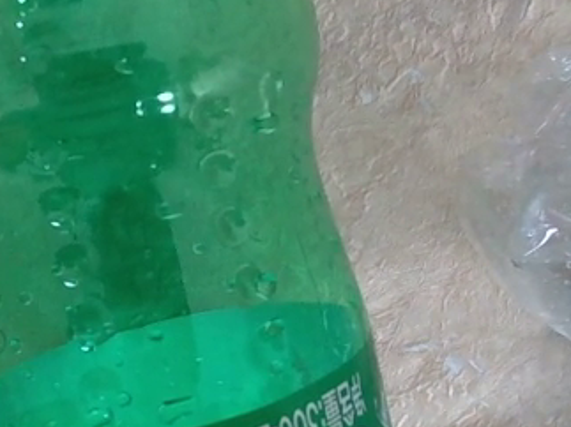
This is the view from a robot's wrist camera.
**distance camera the green Sprite bottle at [119, 249]
(in millimetres) Just the number.**
73

**hey which is further back, the spot at pixel [402, 2] or the spot at pixel [260, 237]**
spot at pixel [402, 2]

**Check whether the distance from the camera to the spot at pixel [200, 198] exceeds 49 mm.**
Yes

**is the spot at pixel [465, 258] nearer to camera compared to the spot at pixel [168, 221]**
No

**Please tell me the depth of the spot at pixel [534, 46] as seen from the camera. (in millimetres) Just the number.**
154

**Depth of the spot at pixel [69, 337] from the viewer (millimetres)? Just the number.**
71

**Estimate the true distance between the spot at pixel [200, 198] and the green Sprite bottle at [119, 249]. (in millimetres) Just the number.**
11

